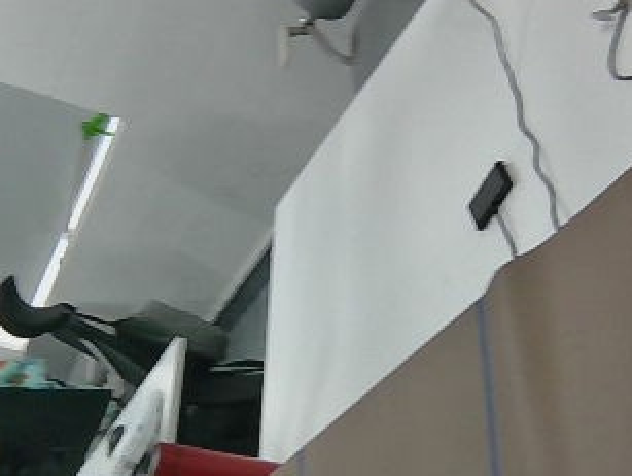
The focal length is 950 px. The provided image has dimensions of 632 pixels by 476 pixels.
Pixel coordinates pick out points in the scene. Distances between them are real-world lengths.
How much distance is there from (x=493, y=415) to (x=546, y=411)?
0.245 feet

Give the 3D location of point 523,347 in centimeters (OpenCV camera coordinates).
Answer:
(18.0, 9.4, 81.8)

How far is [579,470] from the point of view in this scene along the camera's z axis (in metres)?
0.711

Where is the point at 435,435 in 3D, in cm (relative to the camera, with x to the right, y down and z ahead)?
(11.6, 19.2, 91.6)

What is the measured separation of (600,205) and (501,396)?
188mm

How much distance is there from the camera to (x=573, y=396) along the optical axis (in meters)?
0.740

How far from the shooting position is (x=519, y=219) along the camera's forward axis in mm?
1078

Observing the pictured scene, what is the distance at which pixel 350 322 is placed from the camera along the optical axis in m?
1.426

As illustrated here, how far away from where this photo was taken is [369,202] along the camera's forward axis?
148.5 centimetres

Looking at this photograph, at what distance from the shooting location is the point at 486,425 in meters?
0.840

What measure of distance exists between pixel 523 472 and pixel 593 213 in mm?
220

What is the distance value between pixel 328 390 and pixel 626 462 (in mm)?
788

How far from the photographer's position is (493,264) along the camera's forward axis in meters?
1.101

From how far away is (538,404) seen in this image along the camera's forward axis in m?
0.778

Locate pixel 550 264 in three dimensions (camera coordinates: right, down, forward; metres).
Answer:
(0.201, 0.023, 0.815)

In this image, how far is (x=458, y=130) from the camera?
127.4cm
